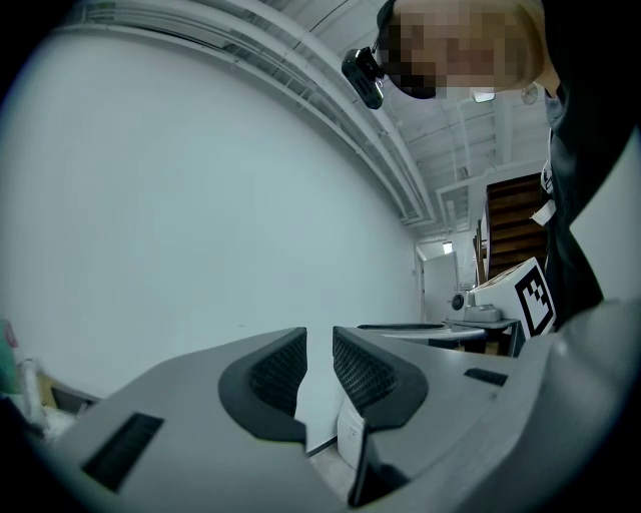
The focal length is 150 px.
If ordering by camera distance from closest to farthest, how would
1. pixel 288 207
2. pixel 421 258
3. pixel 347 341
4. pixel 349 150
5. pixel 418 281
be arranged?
pixel 347 341, pixel 288 207, pixel 349 150, pixel 418 281, pixel 421 258

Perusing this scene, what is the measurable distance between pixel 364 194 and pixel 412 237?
1.795 m

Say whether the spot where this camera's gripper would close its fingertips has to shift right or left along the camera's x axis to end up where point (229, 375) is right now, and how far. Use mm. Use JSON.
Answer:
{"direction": "left", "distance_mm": 45}

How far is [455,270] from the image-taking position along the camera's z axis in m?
2.847

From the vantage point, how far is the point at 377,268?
1.435m

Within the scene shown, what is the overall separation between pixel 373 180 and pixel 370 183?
14.9 cm

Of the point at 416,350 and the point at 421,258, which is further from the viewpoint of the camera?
the point at 421,258

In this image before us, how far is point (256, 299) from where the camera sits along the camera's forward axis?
0.625 metres

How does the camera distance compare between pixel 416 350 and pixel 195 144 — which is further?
pixel 195 144

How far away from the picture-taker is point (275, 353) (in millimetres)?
76

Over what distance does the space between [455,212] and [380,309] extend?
2.193 meters

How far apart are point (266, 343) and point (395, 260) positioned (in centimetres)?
200.5

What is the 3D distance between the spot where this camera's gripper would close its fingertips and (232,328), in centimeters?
60.5

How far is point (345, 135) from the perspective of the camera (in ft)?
3.660

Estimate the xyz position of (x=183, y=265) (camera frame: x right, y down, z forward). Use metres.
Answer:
(-0.498, 0.036, 0.445)

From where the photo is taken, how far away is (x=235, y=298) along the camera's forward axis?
56.3cm

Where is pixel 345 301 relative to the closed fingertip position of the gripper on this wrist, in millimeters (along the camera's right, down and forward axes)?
(169, 270, 919)

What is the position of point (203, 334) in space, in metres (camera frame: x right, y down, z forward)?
(-0.436, 0.299, 0.450)

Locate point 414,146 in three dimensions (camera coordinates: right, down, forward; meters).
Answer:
(1.149, -1.322, 1.436)

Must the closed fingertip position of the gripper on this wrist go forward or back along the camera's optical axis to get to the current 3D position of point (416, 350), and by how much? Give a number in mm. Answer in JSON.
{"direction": "back", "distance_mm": 46}

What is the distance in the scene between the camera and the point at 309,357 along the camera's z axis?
0.757 m

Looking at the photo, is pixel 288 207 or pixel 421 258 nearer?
pixel 288 207

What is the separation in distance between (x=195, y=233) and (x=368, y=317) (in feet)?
4.270

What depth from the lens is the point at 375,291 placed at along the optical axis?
1.350 m

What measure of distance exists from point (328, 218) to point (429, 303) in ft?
11.675

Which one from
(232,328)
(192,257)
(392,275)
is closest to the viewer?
(192,257)

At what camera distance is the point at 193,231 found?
1.581ft
